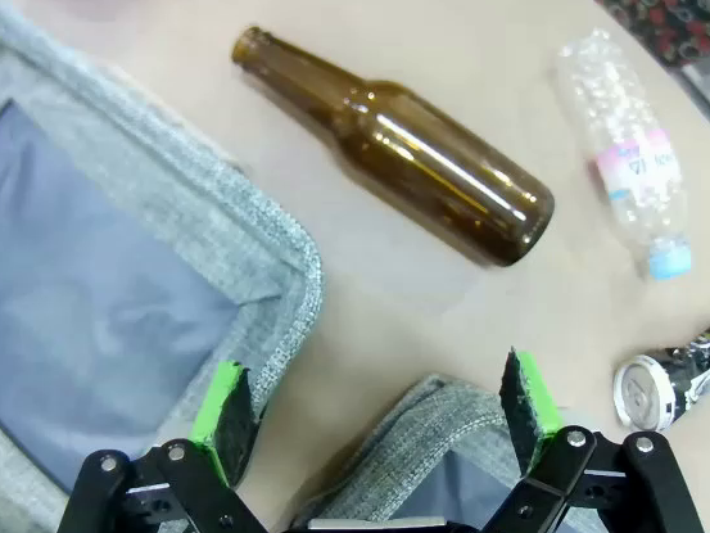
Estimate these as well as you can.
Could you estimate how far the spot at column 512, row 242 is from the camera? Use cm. 23.5 centimetres
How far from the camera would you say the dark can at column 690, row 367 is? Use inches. 9.6 inches
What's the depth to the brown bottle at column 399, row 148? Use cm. 22.9 centimetres
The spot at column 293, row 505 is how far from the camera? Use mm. 249 millimetres
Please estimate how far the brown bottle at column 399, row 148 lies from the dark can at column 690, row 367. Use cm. 23.2 centimetres
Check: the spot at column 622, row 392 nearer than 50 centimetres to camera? yep
